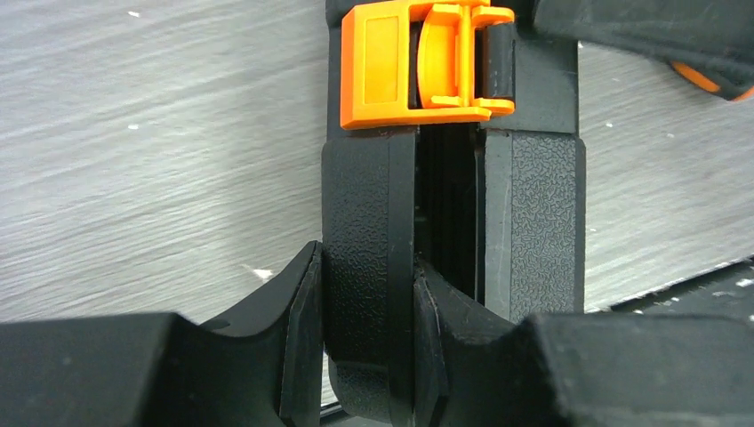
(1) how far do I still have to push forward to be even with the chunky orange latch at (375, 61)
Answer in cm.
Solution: 2.3 centimeters
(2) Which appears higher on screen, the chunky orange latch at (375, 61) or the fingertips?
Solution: the chunky orange latch at (375, 61)
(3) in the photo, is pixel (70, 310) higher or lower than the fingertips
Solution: lower
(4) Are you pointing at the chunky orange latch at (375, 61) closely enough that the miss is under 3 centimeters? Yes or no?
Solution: no
